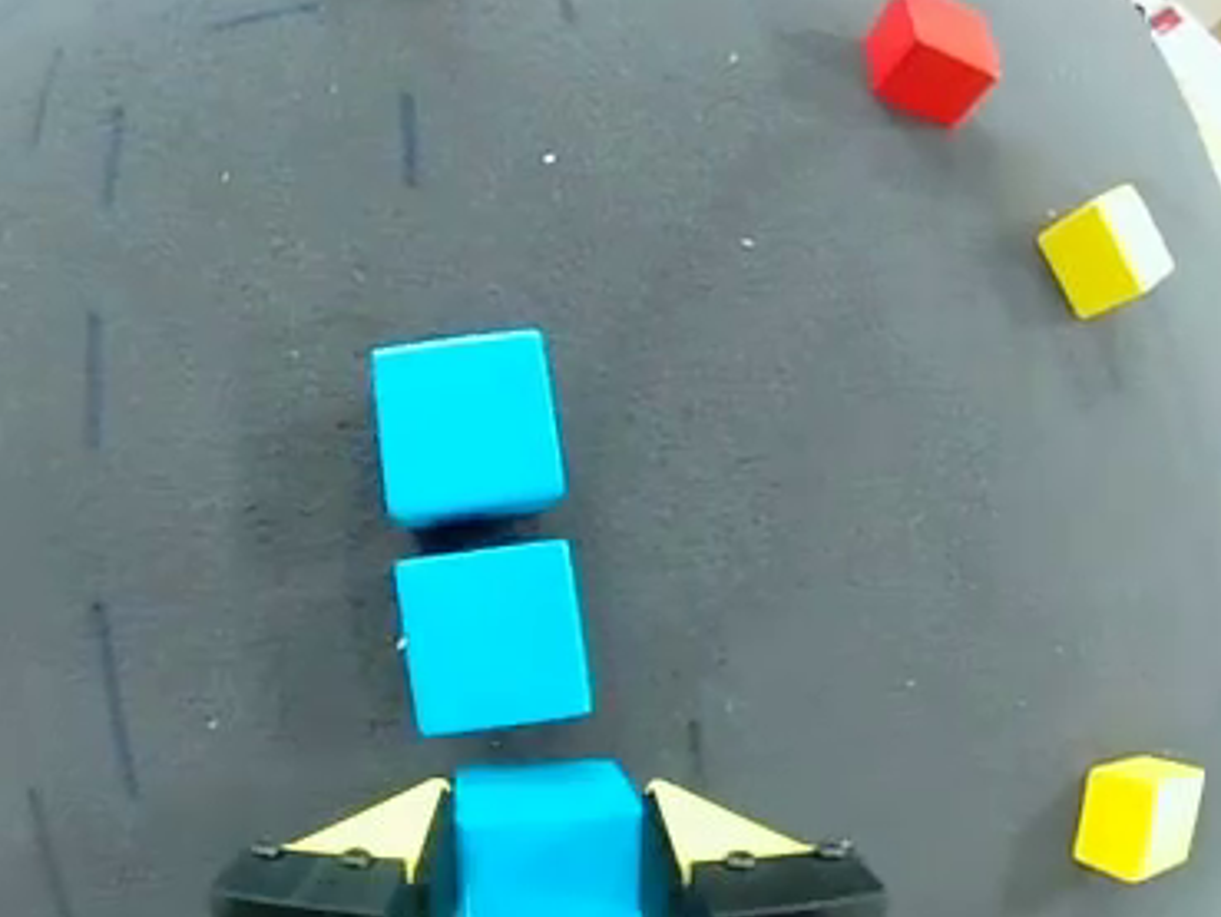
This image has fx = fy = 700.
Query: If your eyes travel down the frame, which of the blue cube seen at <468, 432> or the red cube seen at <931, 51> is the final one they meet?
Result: the blue cube
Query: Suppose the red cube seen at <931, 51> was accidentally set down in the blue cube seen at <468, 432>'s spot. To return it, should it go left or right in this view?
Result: right
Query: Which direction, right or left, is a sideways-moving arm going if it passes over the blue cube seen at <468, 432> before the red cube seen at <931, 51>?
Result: right
